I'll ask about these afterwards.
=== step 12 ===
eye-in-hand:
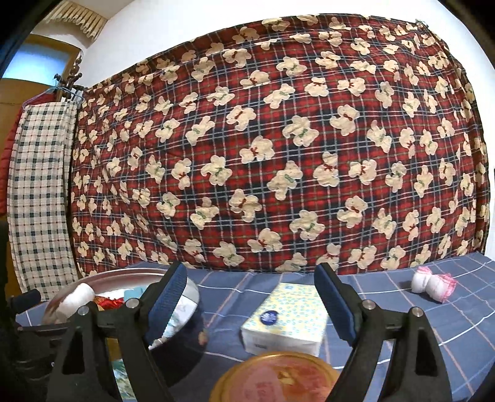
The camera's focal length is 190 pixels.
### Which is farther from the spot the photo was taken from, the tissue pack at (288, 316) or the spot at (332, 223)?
the spot at (332, 223)

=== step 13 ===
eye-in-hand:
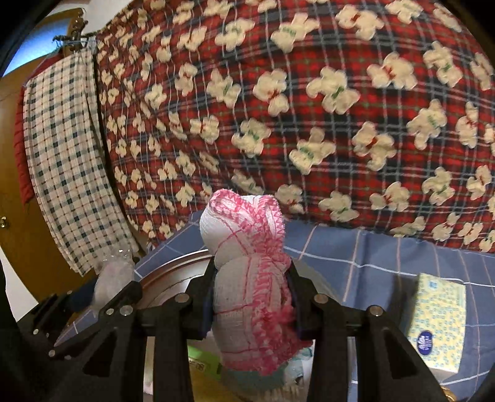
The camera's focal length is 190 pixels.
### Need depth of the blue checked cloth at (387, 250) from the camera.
11 inches

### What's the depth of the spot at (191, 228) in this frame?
17 inches

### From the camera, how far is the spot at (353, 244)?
12 inches

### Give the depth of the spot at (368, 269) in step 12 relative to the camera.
16 inches

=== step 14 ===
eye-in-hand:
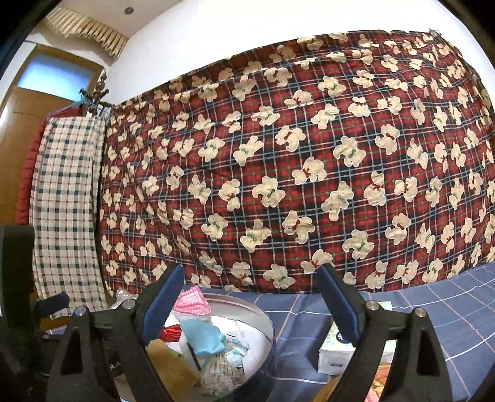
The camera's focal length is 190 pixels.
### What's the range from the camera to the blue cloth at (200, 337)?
7 inches

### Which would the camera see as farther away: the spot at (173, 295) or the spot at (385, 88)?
the spot at (385, 88)

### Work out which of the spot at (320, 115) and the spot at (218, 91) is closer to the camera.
the spot at (320, 115)

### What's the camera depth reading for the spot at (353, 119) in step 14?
14 inches

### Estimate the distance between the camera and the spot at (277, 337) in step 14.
11 inches

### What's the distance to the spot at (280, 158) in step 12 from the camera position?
16 inches

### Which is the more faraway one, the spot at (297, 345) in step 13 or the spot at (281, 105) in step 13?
the spot at (281, 105) in step 13

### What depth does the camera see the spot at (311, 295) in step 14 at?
16 inches

